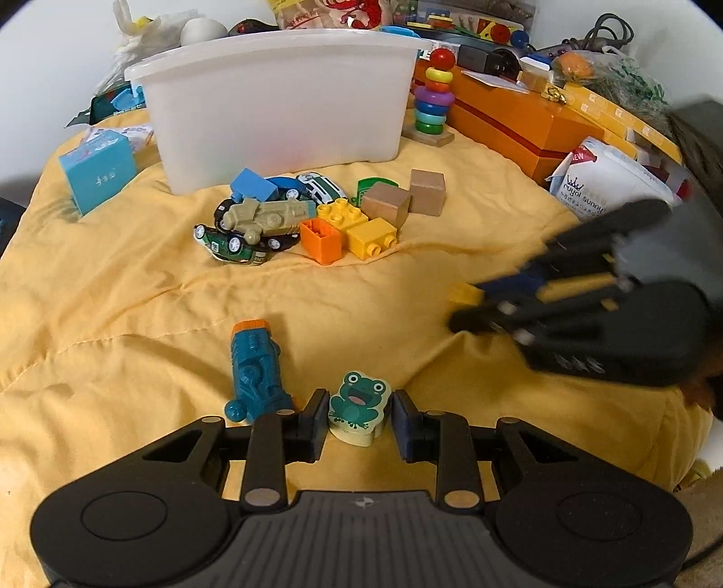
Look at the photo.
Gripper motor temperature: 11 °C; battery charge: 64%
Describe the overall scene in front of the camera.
A wrinkled yellow cloth is spread out with toy cars, colourful blocks and other small toys on it, in front of a large whitish plastic bin. Assorted items, including a stacking ring toy and an orange box, sit around the bin. A black gripper is in the foreground, and another blurry dark gripper reaches in from the right.
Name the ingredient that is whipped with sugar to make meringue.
Egg whites
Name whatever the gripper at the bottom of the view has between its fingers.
It has a small pale block with a green frog pictured on it between its fingers.
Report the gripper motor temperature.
11 °C
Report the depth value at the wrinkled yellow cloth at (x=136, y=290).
approximately 19.4 centimeters
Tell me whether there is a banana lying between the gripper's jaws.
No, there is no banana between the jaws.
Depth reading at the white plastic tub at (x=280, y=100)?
approximately 23.6 centimeters
